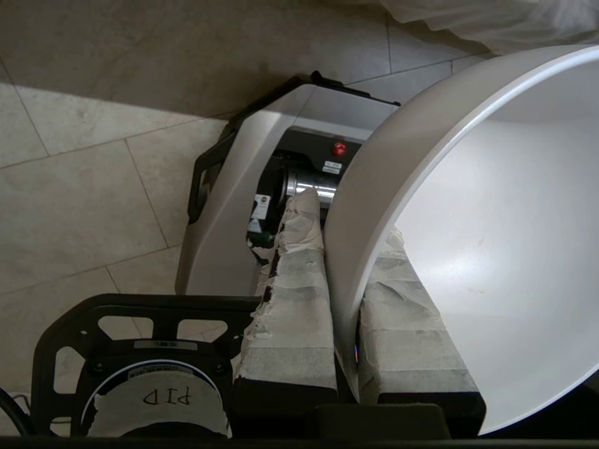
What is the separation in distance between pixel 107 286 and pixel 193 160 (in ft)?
1.470

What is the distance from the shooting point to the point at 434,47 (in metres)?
1.085

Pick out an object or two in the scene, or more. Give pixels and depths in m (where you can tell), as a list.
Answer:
- dish (523, 219)
- tiled floor (24, 186): 0.998 m

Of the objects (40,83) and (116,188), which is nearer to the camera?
(40,83)

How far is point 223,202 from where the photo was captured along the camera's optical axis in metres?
0.886

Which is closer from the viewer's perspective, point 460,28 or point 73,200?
point 460,28

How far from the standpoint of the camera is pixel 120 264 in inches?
45.16

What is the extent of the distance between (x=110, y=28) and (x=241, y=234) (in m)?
0.539

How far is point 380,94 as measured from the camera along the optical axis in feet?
3.646

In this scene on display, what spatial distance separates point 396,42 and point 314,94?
36.8cm

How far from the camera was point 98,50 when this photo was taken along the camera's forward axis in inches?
35.84

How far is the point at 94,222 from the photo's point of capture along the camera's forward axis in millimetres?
1079

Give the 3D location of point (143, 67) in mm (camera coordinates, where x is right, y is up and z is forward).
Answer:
(-364, 367, 946)

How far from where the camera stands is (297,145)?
884 millimetres

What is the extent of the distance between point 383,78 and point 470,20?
0.374 m

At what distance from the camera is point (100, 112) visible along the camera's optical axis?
0.967 metres

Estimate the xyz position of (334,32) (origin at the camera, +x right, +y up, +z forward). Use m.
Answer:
(0.086, 0.478, 1.012)

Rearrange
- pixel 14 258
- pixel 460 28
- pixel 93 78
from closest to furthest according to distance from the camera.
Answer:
pixel 460 28
pixel 93 78
pixel 14 258
